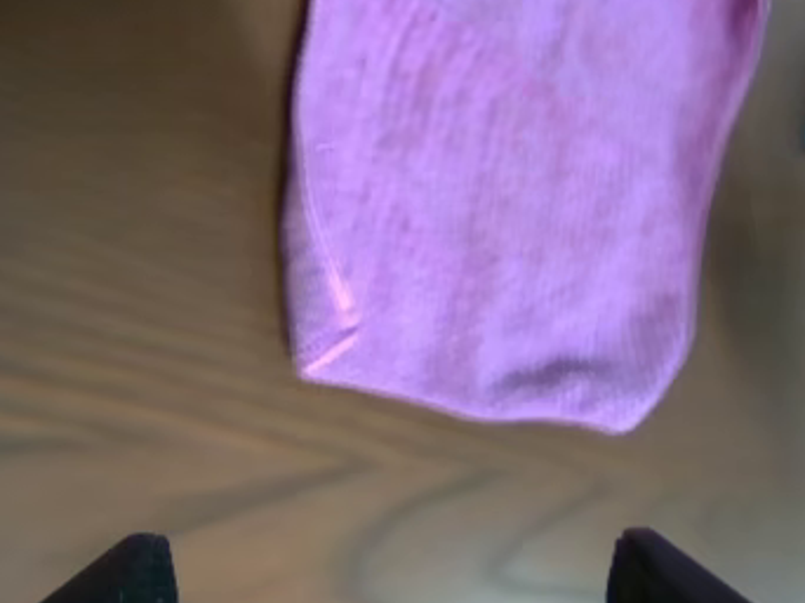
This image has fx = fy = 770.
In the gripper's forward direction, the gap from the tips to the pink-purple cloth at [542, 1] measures 30.3 cm.
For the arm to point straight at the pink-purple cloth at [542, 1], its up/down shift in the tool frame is 3.9 cm up.
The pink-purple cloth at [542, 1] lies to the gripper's right.
